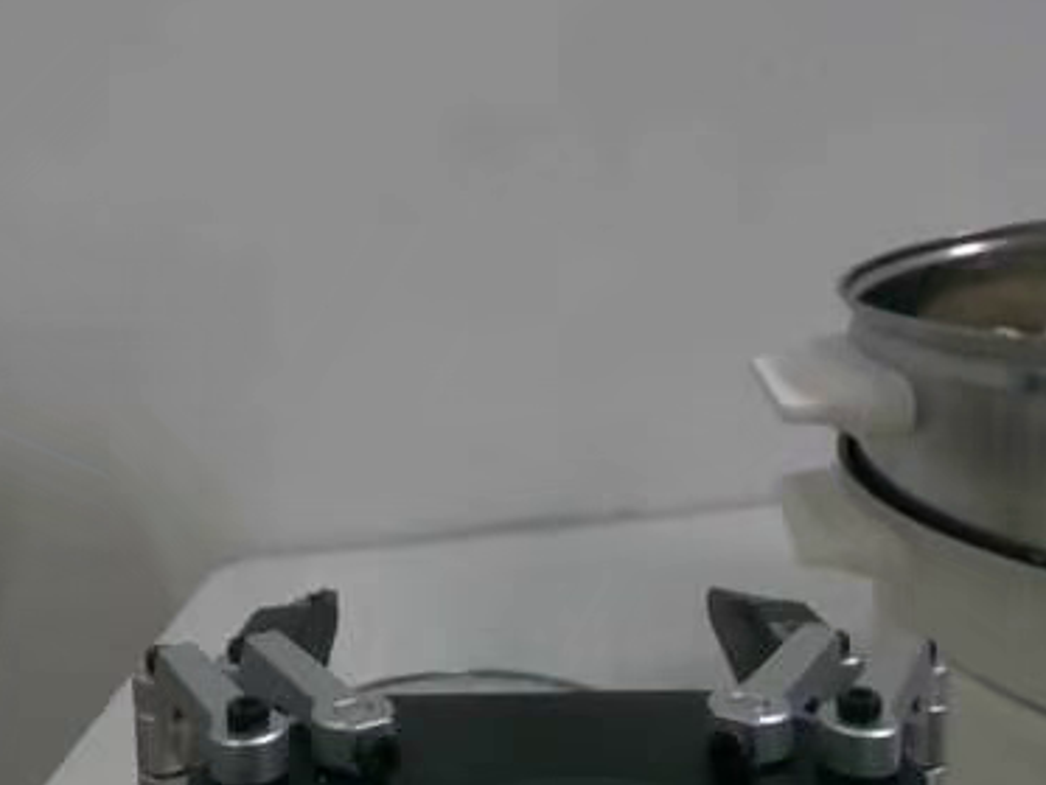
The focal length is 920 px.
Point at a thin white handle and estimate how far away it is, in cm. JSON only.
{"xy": [825, 385], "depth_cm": 33.9}
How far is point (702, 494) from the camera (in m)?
0.72
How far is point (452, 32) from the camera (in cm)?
65.1
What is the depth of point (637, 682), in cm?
51.6
